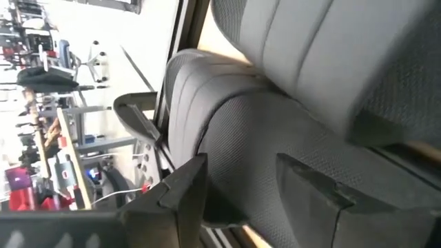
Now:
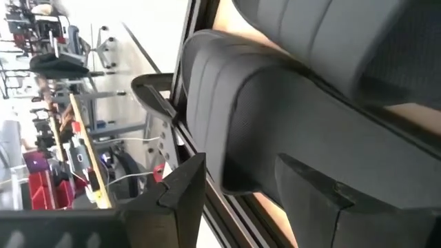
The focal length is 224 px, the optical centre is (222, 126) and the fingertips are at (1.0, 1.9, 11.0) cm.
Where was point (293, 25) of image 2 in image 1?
[279, 48]
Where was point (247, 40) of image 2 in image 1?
[230, 59]
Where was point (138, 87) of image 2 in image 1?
[121, 106]
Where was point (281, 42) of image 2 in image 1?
[264, 67]
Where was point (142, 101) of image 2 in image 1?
[124, 122]
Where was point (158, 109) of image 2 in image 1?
[141, 130]
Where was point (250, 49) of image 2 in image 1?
[233, 68]
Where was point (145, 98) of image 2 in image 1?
[127, 119]
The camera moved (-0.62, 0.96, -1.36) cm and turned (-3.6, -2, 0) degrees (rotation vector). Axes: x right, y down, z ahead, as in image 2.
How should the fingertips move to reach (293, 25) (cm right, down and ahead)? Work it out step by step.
Match in image 1: (279, 48)
Lens distortion: small
With the camera's turn undone = (279, 48) rotated by (3.6, 2, 0) degrees = (289, 31)
Parallax in y = 31 − 25 = 6 px, too small to triangulate
Estimated depth ≈ 9.2 cm
Right of the camera = (x − centre x) × depth / focal length = (293 − 222) × 9.2 / 224 = 2.9 cm
Down from the camera = (y − centre y) × depth / focal length = (25 − 126) × 9.2 / 224 = -4.1 cm
Offset = (right, down, depth) − fingertips = (2.9, -4.1, 9.2) − (1.0, 1.9, 11.0) = (1.9, -6.0, -1.8) cm
Would the fingertips close on that exact spot? no
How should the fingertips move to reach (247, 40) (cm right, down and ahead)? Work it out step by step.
Match in image 1: (230, 59)
Lens distortion: small
With the camera's turn undone = (230, 59) rotated by (3.6, 2, 0) degrees = (238, 43)
Parallax in x = 238 − 247 = -9 px, too small to triangulate
Estimated depth ≈ 16.7 cm
Right of the camera = (x − centre x) × depth / focal length = (247 − 222) × 16.7 / 224 = 1.9 cm
Down from the camera = (y − centre y) × depth / focal length = (40 − 126) × 16.7 / 224 = -6.4 cm
Offset = (right, down, depth) − fingertips = (1.9, -6.4, 16.7) − (1.0, 1.9, 11.0) = (0.9, -8.3, 5.7) cm
Would the fingertips close on that exact spot? no
